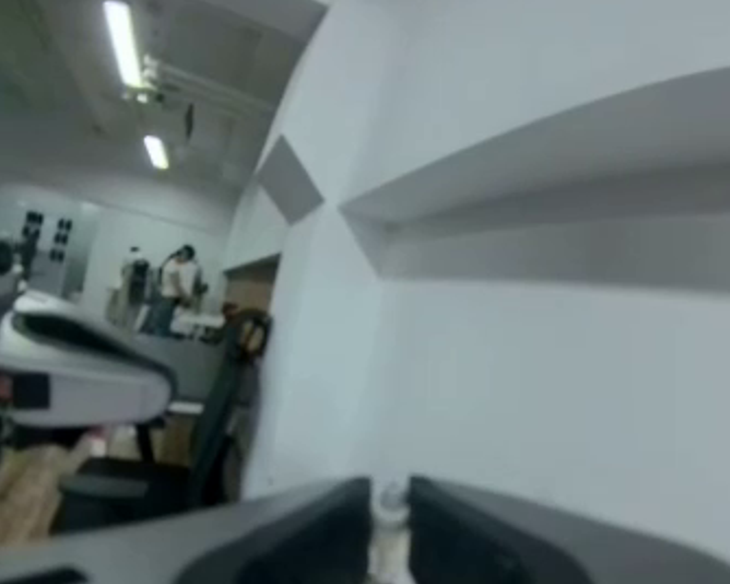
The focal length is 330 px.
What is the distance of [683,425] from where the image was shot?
23.3 centimetres

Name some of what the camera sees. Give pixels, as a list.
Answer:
- pen [387, 526]

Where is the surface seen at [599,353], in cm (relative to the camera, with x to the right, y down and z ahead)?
(28.6, 7.2, 34.0)

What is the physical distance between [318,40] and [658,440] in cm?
108.9

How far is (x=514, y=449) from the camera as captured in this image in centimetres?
41.1

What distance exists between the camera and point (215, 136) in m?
4.032

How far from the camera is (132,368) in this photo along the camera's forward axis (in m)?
0.139

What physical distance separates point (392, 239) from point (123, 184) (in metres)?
6.421

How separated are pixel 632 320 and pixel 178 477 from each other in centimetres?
144.2

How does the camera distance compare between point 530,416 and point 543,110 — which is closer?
point 543,110

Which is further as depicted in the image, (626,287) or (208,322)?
(208,322)

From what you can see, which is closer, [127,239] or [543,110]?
[543,110]

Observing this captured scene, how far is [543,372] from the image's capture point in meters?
0.405

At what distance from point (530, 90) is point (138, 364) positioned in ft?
1.452

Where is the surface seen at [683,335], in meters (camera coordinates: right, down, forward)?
(0.336, 0.041, 0.258)

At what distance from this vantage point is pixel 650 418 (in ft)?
0.874

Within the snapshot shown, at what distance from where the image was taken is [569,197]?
425mm

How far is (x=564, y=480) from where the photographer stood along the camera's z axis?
13.04 inches
